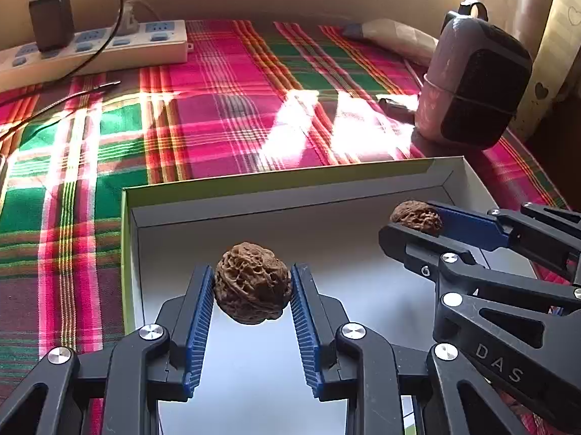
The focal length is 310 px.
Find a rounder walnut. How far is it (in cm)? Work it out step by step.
Position in the image: (251, 281)
Opposite edges: (217, 264), (286, 305)
Span in the image = √((286 - 217)² + (305 - 264)²) = 80 px
Real span ≈ 2.9 cm
Depth = focal length × real span / span in the image = 310 × 2.9 / 80 = 11.2 cm
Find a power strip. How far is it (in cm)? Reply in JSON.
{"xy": [159, 43], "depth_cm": 28.2}
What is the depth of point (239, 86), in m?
0.286
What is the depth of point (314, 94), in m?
0.288
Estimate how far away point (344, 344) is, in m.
0.072
